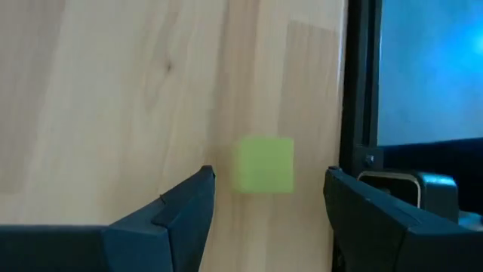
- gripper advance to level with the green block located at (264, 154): 1 inch
